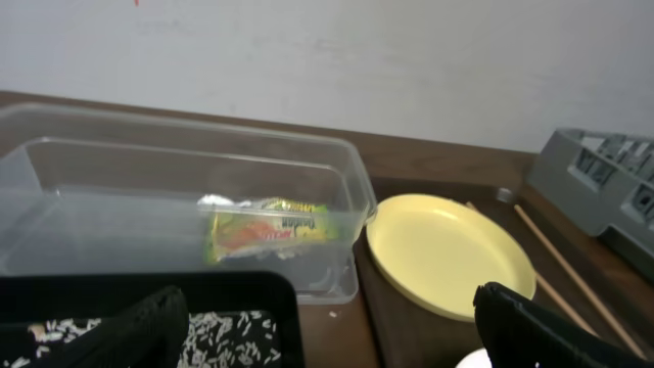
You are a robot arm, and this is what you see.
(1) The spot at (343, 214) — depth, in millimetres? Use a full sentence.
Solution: Looking through the camera, the spot at (343, 214) is about 247 millimetres away.
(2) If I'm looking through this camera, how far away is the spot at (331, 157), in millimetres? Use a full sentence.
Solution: From the viewpoint of this photo, the spot at (331, 157) is 351 millimetres away.
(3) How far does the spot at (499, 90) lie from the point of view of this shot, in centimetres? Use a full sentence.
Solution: The distance between the lens and the spot at (499, 90) is 61.4 centimetres.
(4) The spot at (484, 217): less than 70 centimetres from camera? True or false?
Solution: true
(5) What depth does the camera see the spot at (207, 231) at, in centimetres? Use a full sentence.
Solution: Along the camera's viewing axis, the spot at (207, 231) is 24.2 centimetres out.
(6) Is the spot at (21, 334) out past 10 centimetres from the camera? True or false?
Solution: true
